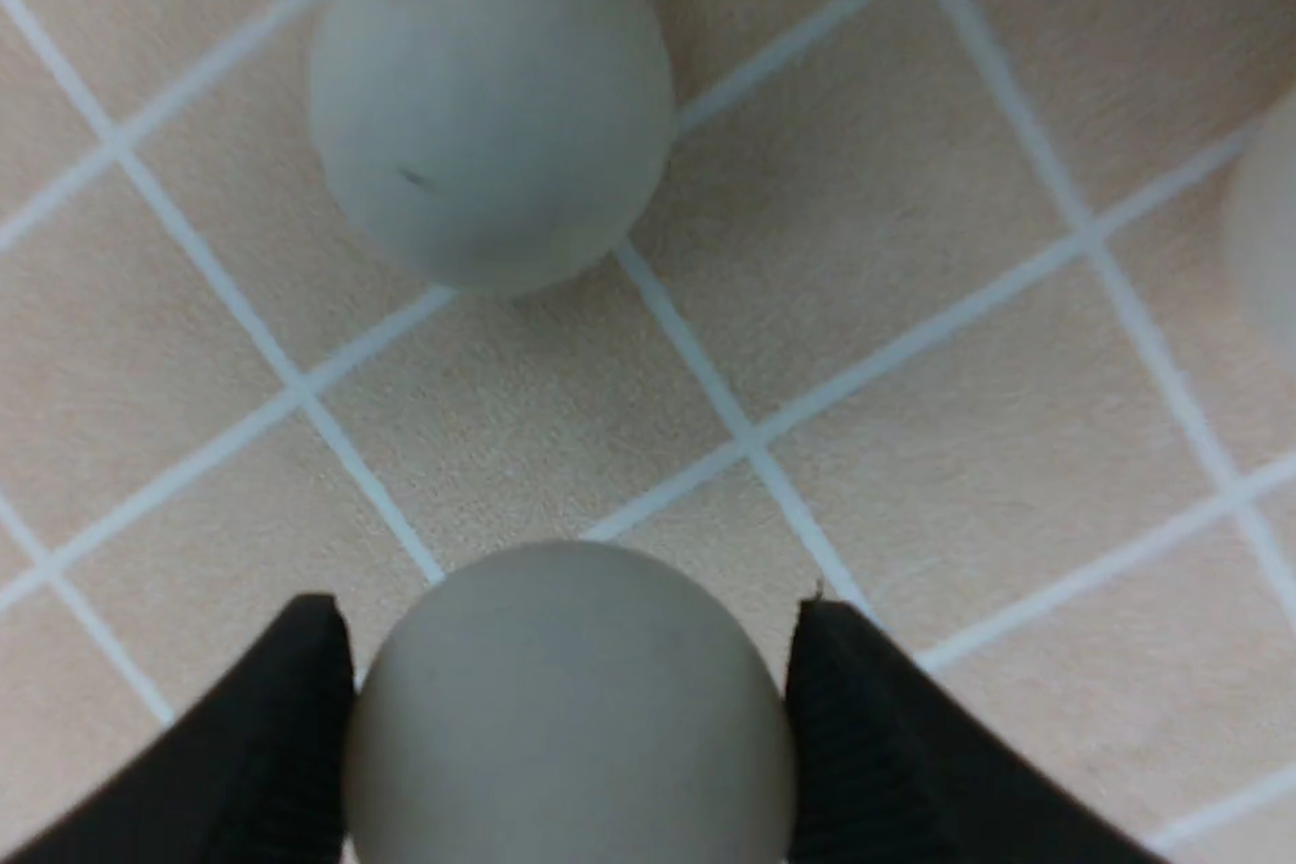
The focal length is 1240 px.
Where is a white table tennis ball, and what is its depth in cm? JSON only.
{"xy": [565, 700], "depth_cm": 9.6}
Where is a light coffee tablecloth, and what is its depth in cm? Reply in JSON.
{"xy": [2, 325], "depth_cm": 16.8}
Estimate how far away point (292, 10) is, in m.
0.153
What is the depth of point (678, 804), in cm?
9.3
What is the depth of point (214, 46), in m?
0.155
